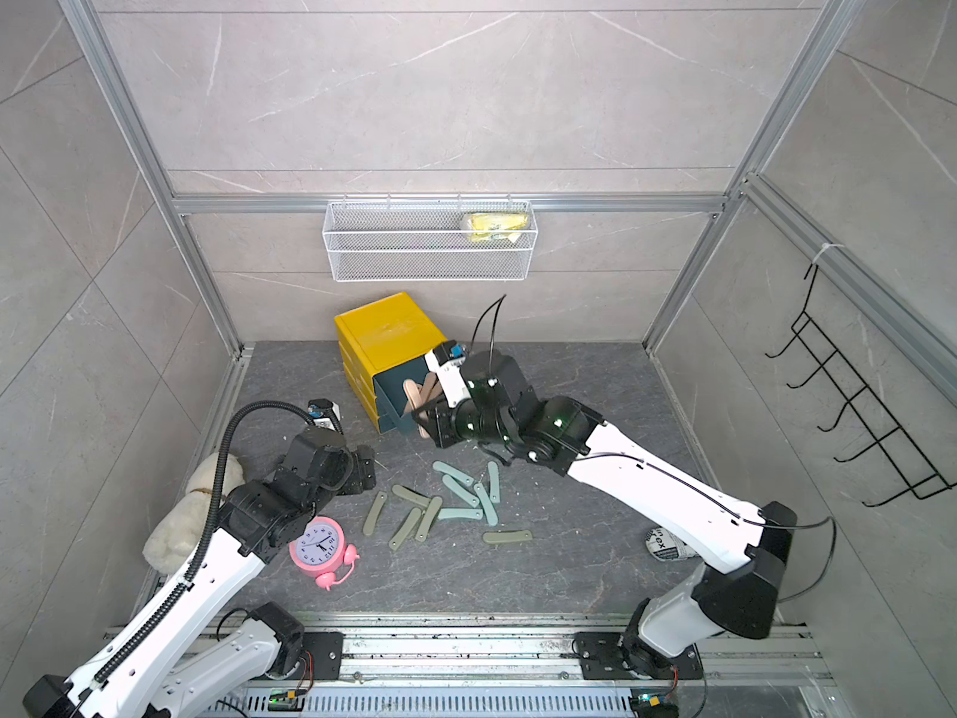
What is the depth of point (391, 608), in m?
0.805
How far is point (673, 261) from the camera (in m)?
1.062
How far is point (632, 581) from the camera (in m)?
0.835
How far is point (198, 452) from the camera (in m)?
1.079
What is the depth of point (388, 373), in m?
0.878
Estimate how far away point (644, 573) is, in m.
0.842
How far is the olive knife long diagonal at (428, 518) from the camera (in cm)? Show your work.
Opposite edges: (418, 540), (439, 496)
True size ≈ 9.7 cm
Apparent size = √((439 - 418)² + (540 - 496)²) = 49 px
Focal length ≈ 440 px
Distance = focal length × true size / apparent size = 440 × 9.7 / 49 = 87.1 cm
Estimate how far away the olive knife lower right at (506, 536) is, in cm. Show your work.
Opposite edges: (482, 537), (531, 535)
True size ≈ 9.8 cm
Apparent size = √((531 - 482)² + (537 - 535)²) = 49 px
Distance = focal length × true size / apparent size = 440 × 9.8 / 49 = 88.0 cm
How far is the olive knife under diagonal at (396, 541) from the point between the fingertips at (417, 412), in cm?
31.9
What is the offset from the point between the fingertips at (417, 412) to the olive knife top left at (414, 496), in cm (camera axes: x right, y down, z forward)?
-0.7, 19.6, 22.5
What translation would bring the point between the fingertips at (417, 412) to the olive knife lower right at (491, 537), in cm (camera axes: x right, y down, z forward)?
15.0, 26.3, 16.9
